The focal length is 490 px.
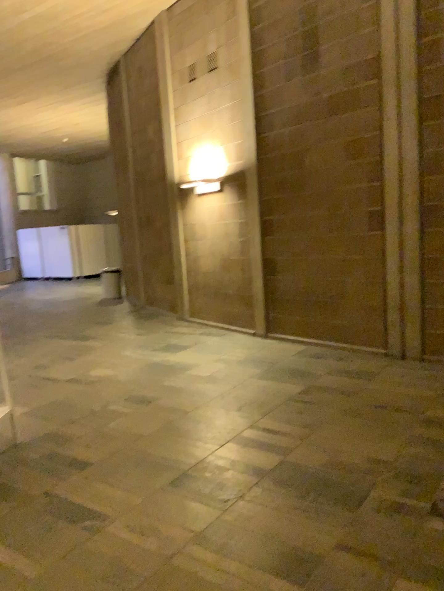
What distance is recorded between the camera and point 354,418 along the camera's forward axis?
369 centimetres

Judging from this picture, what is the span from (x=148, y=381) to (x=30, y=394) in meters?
1.13

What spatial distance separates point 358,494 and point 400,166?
11.1 ft

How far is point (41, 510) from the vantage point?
2693mm

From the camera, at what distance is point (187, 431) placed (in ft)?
11.9

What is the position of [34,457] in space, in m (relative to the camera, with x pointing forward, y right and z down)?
(3.37, -1.28, 1.16)

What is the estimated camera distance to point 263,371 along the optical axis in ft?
16.3

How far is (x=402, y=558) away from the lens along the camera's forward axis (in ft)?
7.04

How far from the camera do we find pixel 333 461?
3041 mm

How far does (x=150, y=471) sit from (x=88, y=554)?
0.80m

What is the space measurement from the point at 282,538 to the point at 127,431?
170cm

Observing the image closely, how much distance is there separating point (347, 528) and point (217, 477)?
0.84 m

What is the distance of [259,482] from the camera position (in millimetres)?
2850

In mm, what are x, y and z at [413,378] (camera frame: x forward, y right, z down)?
(4461, 1754, 816)

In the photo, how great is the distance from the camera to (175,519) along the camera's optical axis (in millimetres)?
2529

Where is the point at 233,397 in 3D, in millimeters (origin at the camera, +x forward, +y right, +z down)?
(4316, 110, 952)

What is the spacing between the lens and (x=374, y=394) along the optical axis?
13.6 feet
